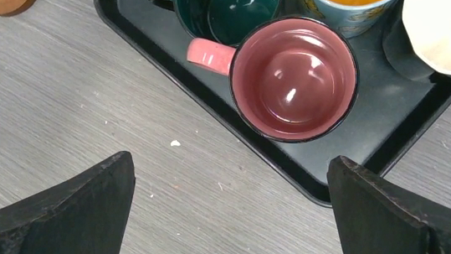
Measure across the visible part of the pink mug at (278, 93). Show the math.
Real size ≈ 8.1 cm
Edges: (263, 25), (290, 142)
Size in pixels = √((290 − 263)² + (142 − 25)²) = 120 px
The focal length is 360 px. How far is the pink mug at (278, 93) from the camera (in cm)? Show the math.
Depth = focal length × real size ÷ size in pixels = 360 × 8.1 ÷ 120 = 24.3 cm
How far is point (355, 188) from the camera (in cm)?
11.5
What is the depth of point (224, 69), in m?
0.261
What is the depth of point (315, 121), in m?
0.255
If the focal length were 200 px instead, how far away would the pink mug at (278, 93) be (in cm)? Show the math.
Depth = focal length × real size ÷ size in pixels = 200 × 8.1 ÷ 120 = 13.5 cm
